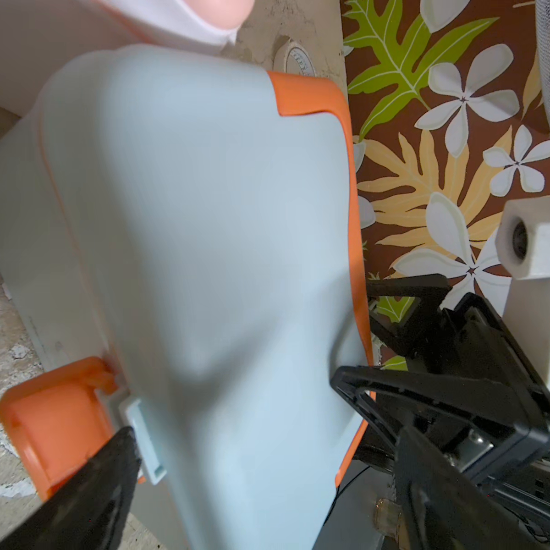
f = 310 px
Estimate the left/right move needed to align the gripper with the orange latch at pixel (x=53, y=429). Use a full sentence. Measured sideways from the fingers, the position of the orange latch at pixel (x=53, y=429) is 6.9 cm left.
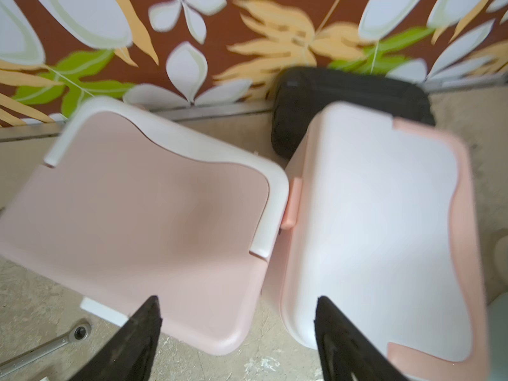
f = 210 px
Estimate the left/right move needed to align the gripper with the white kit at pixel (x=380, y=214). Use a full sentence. Measured sideways from the fingers, the position of the white kit at pixel (x=380, y=214) is 12.2 cm right.
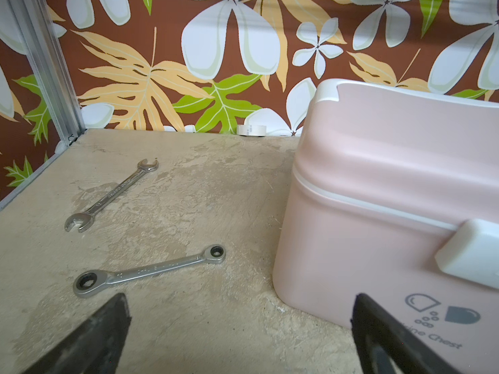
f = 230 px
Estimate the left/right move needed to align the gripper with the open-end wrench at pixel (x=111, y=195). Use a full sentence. Measured sideways from the fingers, the position of the open-end wrench at pixel (x=111, y=195) is 17.2 cm left.
